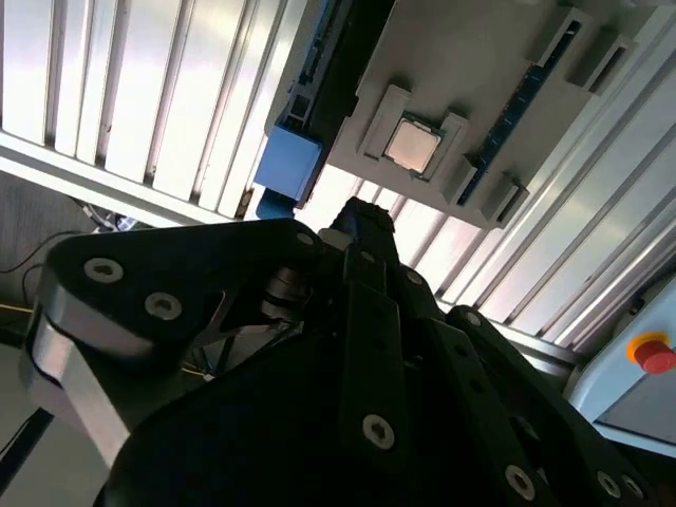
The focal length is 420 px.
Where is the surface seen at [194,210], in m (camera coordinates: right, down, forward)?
(-0.121, -0.035, 0.361)

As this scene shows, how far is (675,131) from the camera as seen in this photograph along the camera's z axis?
12.38 inches

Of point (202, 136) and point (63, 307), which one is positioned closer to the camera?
point (63, 307)

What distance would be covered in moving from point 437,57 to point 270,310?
245mm

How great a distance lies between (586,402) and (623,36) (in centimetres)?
33.5

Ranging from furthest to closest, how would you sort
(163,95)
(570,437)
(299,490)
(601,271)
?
(601,271) > (163,95) > (570,437) > (299,490)

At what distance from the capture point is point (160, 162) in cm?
33.9

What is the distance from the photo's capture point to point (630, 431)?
1.458 ft

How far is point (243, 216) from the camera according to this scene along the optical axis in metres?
0.367

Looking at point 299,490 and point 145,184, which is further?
point 145,184

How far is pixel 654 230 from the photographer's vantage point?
1.178 feet

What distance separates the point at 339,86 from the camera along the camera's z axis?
0.158m

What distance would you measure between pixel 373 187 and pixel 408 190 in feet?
0.094

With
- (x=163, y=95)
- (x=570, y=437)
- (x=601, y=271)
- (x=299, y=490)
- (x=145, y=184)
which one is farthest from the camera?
(x=601, y=271)

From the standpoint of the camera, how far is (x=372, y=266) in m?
0.117

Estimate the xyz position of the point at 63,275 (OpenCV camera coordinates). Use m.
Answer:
(-0.045, 0.004, 0.068)

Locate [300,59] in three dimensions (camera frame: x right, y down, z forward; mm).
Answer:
(-24, -133, 288)

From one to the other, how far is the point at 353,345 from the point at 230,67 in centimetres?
28.0

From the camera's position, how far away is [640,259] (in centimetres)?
37.5

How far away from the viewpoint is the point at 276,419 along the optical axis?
0.067 m

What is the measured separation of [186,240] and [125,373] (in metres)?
0.032

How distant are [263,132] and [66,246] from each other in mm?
267

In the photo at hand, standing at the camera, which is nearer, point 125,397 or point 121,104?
point 125,397
